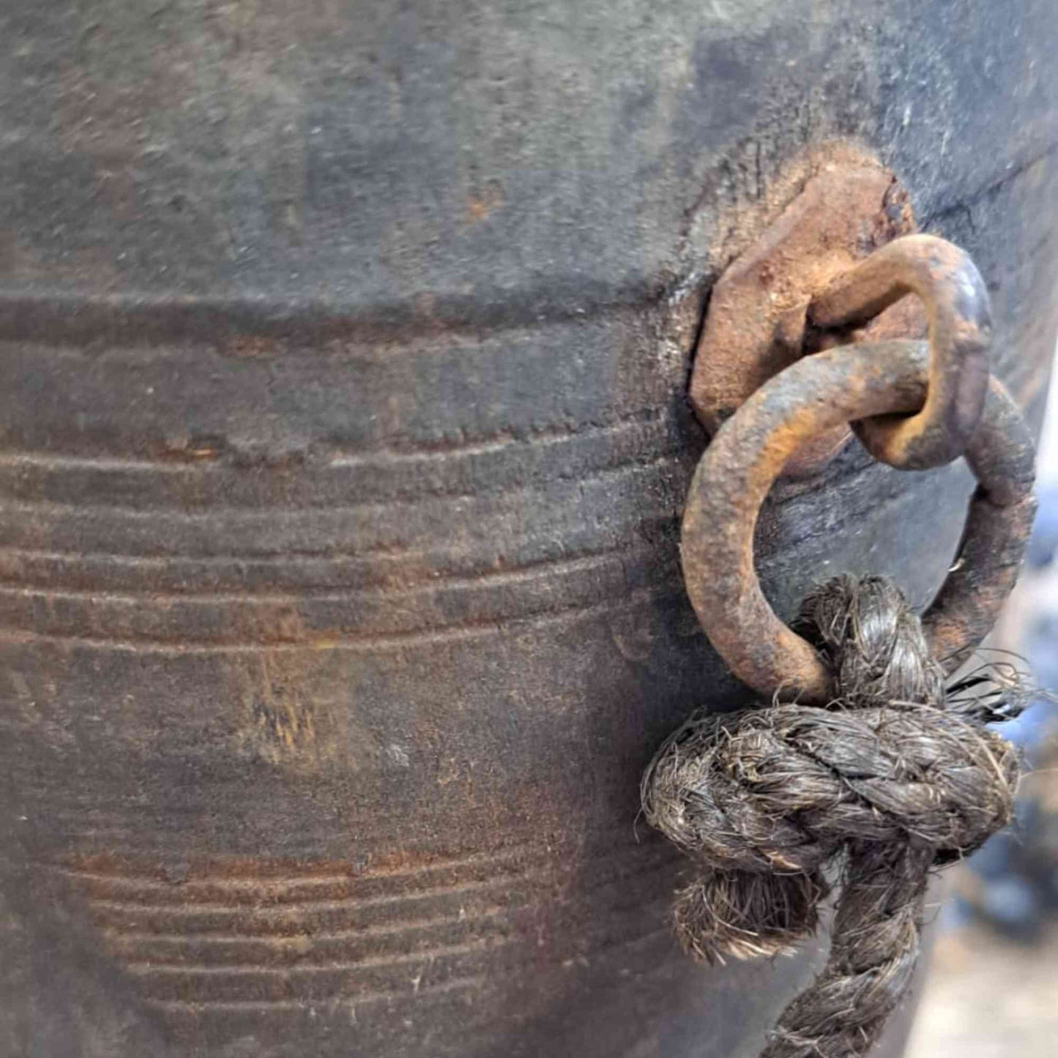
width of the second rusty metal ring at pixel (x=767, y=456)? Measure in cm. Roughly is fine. about 7 cm
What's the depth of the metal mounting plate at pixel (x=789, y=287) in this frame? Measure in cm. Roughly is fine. about 40 cm
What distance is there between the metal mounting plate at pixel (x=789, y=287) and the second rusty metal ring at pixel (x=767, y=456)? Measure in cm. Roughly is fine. about 4 cm
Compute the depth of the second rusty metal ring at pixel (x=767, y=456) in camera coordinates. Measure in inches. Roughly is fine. about 15 in
